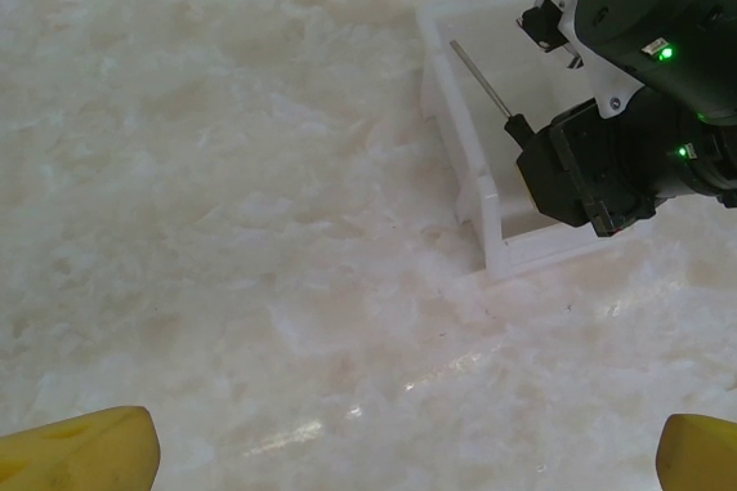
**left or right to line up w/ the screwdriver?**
Right.

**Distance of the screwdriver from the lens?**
34.2 cm.

